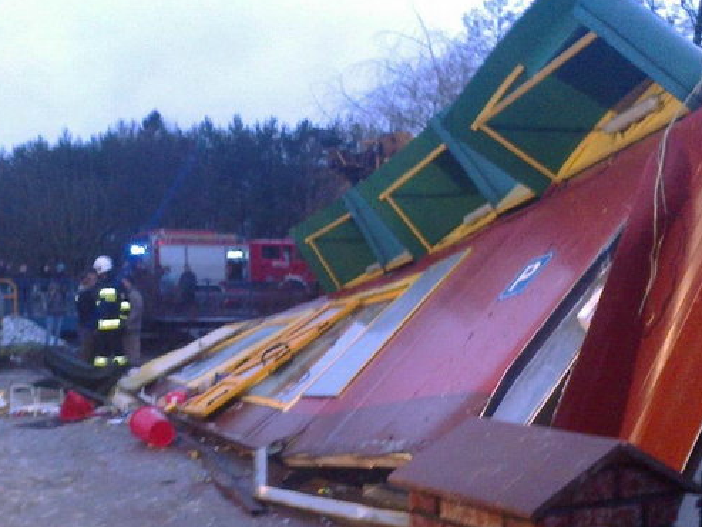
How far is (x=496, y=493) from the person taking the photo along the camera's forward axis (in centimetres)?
282

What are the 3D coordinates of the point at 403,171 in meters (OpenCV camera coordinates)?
(0.53, -0.92, 10.01)

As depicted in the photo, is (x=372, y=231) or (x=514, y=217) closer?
(x=514, y=217)

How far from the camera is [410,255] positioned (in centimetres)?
1115

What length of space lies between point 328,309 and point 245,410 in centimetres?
234

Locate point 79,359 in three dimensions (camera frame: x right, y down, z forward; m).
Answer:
(-3.60, 1.27, 13.09)

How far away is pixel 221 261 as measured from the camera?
32663mm

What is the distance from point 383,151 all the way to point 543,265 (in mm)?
7474

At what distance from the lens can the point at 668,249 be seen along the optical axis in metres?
5.56

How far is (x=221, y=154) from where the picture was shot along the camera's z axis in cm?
4645

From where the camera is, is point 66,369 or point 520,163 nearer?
point 520,163

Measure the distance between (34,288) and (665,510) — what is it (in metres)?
23.3

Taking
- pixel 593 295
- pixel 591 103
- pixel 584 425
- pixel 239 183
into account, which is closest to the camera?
pixel 584 425

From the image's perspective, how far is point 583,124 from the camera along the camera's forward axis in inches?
314

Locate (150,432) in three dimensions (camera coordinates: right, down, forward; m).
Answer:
(-1.84, 1.55, 9.08)

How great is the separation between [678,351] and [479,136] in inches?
133

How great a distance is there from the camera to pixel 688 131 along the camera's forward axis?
235 inches

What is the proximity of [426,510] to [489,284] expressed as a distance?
15.7ft

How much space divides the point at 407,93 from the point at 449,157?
13065 millimetres

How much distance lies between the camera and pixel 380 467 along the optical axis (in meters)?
6.55

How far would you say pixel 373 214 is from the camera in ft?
37.5

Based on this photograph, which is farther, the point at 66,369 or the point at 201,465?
the point at 66,369

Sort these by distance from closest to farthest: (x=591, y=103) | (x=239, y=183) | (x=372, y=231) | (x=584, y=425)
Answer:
(x=584, y=425), (x=591, y=103), (x=372, y=231), (x=239, y=183)
